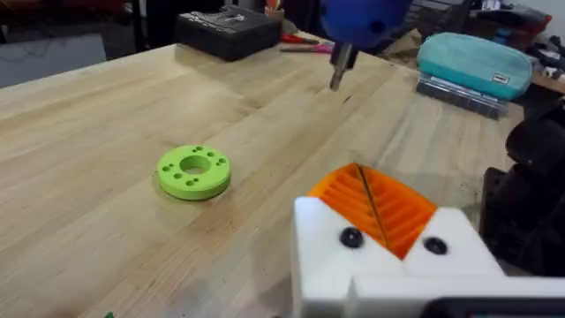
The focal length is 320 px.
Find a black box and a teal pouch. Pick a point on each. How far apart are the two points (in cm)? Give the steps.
Black box: pixel (228, 32), depth ≈ 69.8 cm
Teal pouch: pixel (473, 57), depth ≈ 72.2 cm
Difference in the image plane ≈ 55.0 cm
Depth difference = 72.2 - 69.8 = 2.4 cm
Distance = √(difference in the image plane² + depth difference²) = √(55.0² + 2.4²) = 55.1 cm
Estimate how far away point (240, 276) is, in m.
0.312
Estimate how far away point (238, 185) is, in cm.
41.2
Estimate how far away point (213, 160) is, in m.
0.410
